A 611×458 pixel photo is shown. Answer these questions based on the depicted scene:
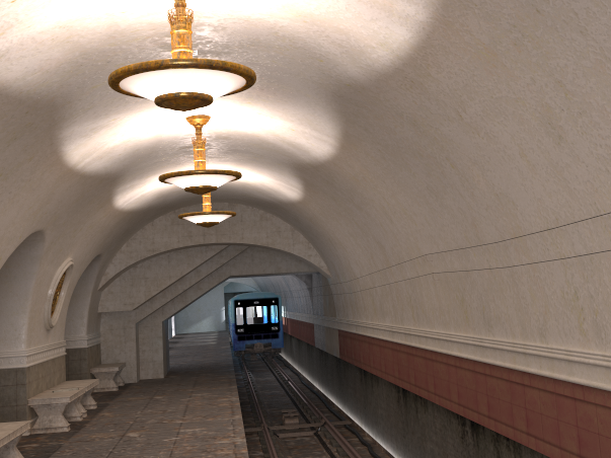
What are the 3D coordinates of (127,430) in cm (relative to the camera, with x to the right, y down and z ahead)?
(-258, 290, 1329)

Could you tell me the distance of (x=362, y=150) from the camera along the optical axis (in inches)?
402

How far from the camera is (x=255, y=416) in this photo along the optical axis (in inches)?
857

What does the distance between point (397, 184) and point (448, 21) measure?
4.62 metres

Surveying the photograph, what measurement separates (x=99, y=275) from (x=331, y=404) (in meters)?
7.38

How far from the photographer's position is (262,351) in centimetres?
4001

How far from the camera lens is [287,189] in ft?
52.4

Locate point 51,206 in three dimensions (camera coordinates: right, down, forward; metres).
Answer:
(-3.32, -0.30, 11.80)

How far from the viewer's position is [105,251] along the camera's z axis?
18.6 metres

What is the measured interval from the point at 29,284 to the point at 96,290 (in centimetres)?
666

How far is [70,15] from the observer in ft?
21.3

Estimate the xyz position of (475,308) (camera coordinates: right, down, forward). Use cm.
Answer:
(179, 83, 949)

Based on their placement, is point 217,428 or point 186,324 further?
point 186,324

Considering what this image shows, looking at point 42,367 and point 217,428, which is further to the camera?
point 42,367

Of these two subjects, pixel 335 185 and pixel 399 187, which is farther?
pixel 335 185

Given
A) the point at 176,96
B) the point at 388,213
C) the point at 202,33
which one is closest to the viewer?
the point at 176,96

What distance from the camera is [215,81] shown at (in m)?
5.92

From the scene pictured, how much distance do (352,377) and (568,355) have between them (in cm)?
1340

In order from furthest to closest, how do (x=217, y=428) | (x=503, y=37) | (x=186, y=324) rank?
1. (x=186, y=324)
2. (x=217, y=428)
3. (x=503, y=37)

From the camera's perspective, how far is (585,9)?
4522 mm

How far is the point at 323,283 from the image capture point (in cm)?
2392

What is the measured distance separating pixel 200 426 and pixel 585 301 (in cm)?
790

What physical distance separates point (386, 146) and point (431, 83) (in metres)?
2.44
